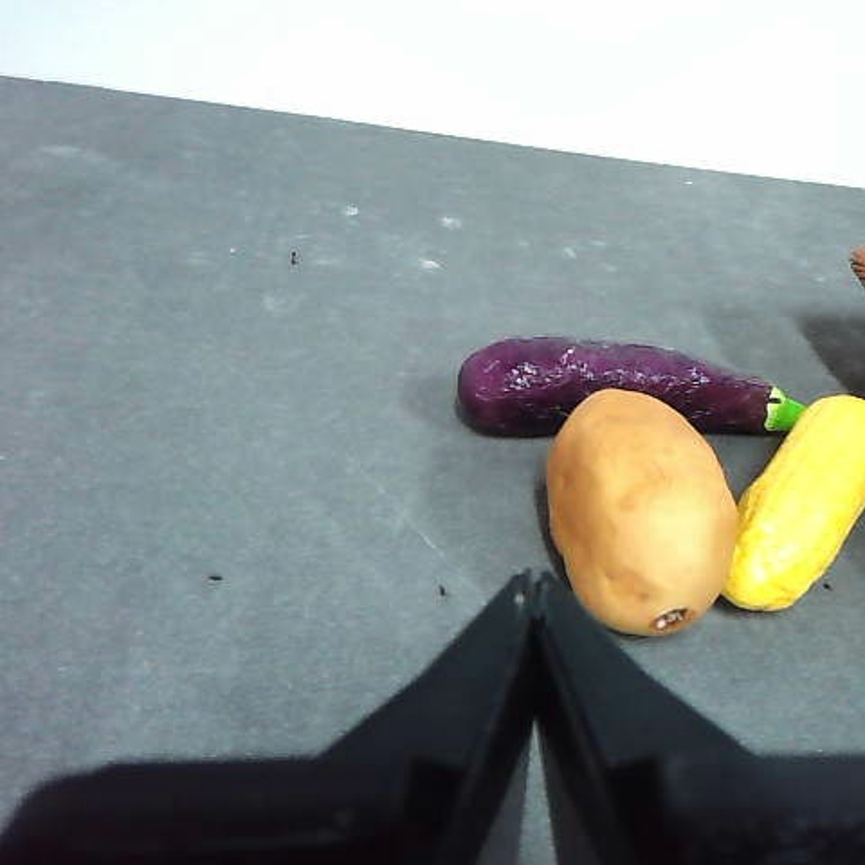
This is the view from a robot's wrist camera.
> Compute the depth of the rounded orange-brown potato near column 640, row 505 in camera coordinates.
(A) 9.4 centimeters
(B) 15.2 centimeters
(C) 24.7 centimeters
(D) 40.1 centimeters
(C) 24.7 centimeters
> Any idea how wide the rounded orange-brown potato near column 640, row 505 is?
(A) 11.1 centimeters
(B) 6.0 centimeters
(B) 6.0 centimeters
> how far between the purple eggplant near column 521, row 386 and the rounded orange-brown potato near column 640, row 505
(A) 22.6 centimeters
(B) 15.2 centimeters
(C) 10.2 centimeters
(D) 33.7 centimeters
(C) 10.2 centimeters
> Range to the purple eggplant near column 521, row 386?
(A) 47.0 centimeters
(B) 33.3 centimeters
(B) 33.3 centimeters
